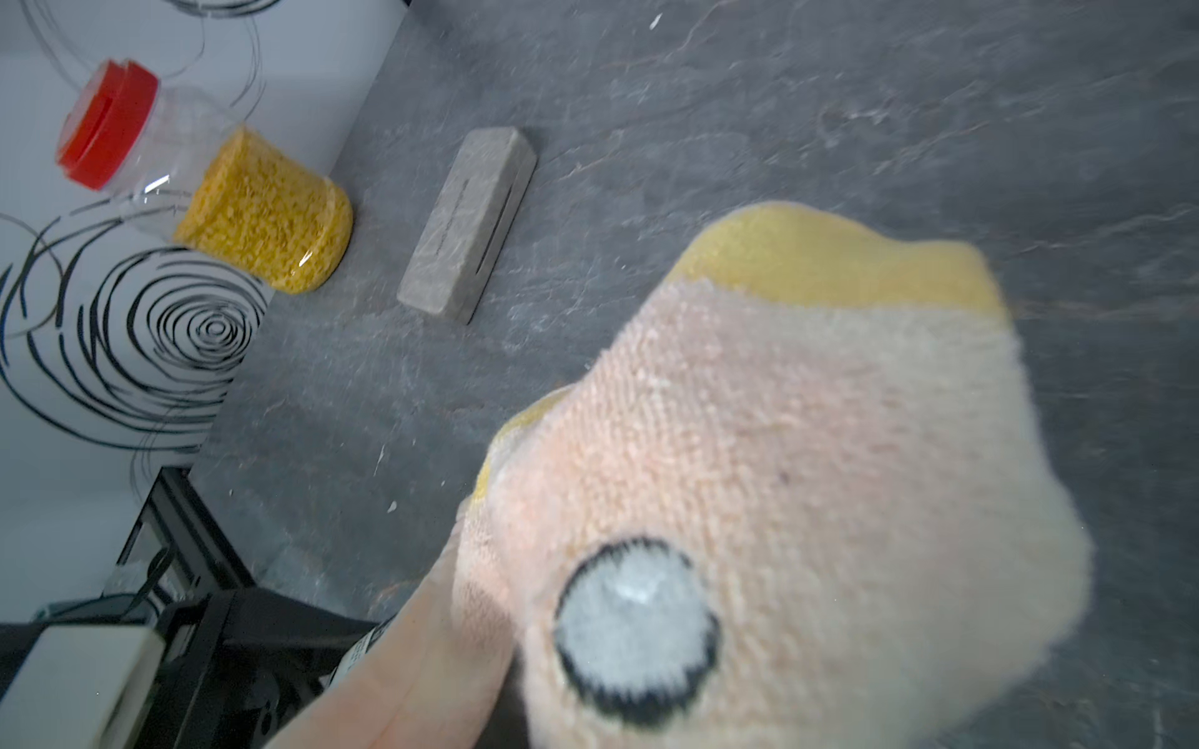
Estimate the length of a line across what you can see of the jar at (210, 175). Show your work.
True size ~ 12.8 cm
Endpoints: (173, 243), (241, 122)
Size in the image = sqrt((241 - 173)**2 + (243 - 122)**2) = 139 px
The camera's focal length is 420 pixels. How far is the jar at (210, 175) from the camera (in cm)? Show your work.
Depth = focal length * true size / size in the image = 420 * 12.8 / 139 = 38.7 cm
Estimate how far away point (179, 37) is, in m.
0.475
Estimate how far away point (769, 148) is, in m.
0.271
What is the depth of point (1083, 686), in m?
0.154
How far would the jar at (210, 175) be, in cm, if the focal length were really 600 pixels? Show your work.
Depth = focal length * true size / size in the image = 600 * 12.8 / 139 = 55.3 cm
